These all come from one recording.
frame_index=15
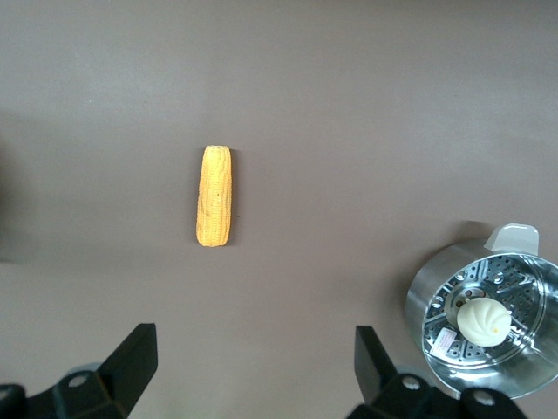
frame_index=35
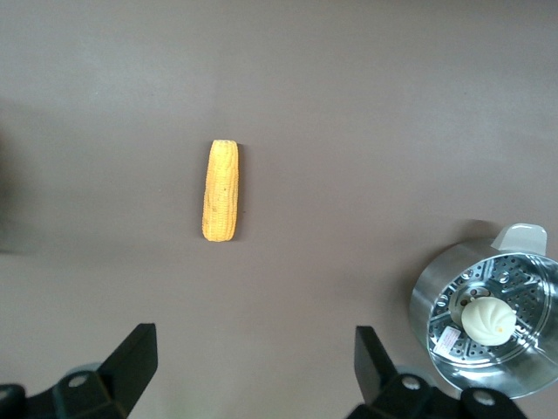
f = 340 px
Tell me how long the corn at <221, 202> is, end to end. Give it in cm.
15.1 centimetres.
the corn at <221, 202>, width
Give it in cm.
4.9 centimetres.
